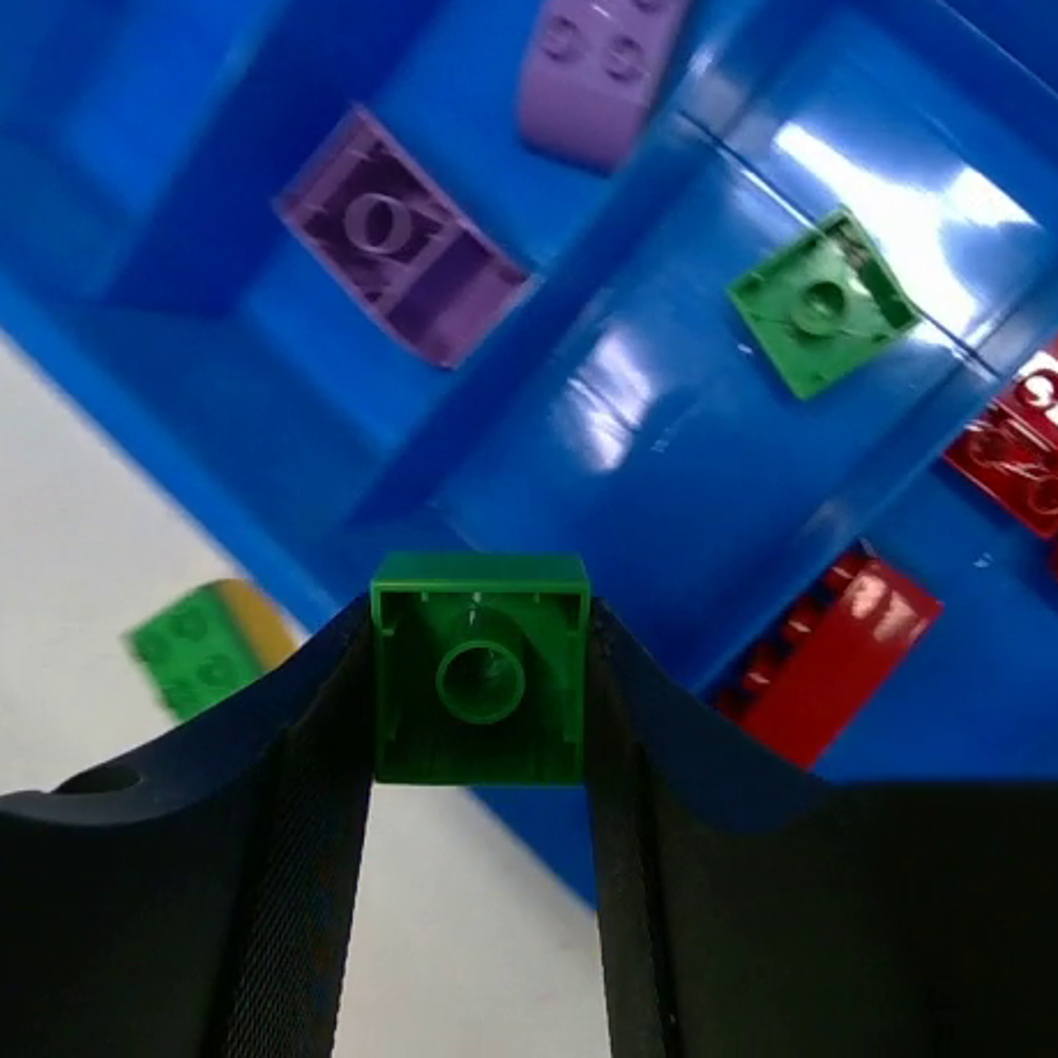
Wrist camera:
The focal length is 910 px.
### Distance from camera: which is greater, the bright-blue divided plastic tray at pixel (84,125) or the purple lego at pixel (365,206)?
the bright-blue divided plastic tray

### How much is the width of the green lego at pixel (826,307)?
~3.1 cm

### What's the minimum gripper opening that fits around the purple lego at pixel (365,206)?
~3.1 cm

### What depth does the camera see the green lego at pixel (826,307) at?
~20.6 cm

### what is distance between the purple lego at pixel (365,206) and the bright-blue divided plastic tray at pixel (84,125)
~12.3 cm

